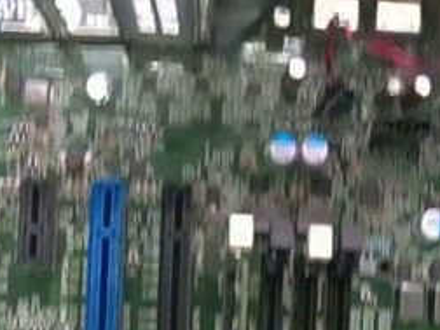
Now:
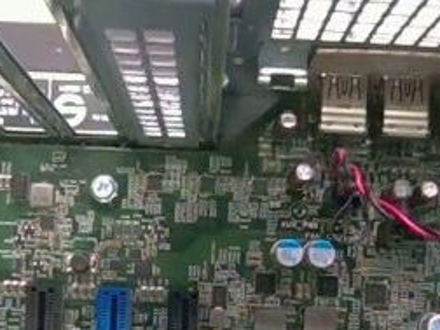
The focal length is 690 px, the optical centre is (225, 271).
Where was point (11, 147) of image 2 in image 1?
[5, 48]
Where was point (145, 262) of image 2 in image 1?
[139, 162]
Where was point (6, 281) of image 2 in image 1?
[0, 181]
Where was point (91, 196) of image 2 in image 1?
[86, 97]
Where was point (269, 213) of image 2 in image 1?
[263, 115]
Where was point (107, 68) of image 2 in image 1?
out of view
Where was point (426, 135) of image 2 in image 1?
[419, 30]
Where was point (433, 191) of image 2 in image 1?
[427, 88]
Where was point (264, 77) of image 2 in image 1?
out of view
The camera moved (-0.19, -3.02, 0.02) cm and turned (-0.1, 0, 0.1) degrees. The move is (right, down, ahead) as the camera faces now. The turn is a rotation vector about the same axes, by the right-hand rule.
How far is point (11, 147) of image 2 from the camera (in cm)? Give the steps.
Match in image 1: (5, 48)
Lens distortion: small
Without the rotation = (5, 48) rotated by (0.1, 0, -0.1) degrees = (4, 47)
Parallax in y = 47 - 147 = -100 px
Pixels from centre = 47 - 271 = -224 px
Depth = (focal length * move down - pixels from centre * move ahead) / parallax = (690 * (-3.02) - (-224) * 0.02) / (-100) = (-2083.8 - (-4.48)) / (-100) = -2079.32 / (-100) = 20.8 cm
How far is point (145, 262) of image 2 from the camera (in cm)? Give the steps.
Match in image 1: (139, 162)
Lens distortion: small
Without the rotation = (139, 162) rotated by (0.1, 0, -0.1) degrees = (139, 161)
Parallax in y = 161 - 262 = -101 px
Pixels from centre = 161 - 271 = -110 px
Depth = (focal length * move down - pixels from centre * move ahead) / parallax = (690 * (-3.02) - (-110) * 0.02) / (-101) = (-2083.8 - (-2.2)) / (-101) = -2081.6 / (-101) = 20.6 cm
